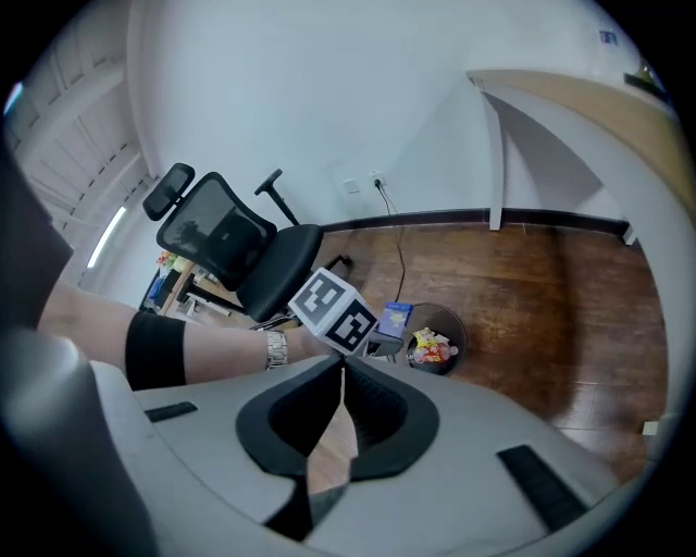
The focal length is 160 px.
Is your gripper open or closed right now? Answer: The gripper looks closed or nearly closed, with its tips together.
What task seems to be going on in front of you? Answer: A person seems to be holding a black-and-white marker cube in front of the gripper, perhaps for calibration or tracking.
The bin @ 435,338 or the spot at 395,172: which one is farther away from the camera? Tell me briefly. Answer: The spot at 395,172, by depth.
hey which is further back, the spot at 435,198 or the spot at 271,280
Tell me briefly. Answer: It's the spot at 435,198.
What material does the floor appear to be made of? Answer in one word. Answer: Wood
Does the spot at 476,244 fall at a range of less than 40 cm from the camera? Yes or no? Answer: No.
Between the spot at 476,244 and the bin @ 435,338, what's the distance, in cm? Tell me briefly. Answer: It's about 56.7 cm.
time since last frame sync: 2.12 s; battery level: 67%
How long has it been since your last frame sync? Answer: 2.12 s
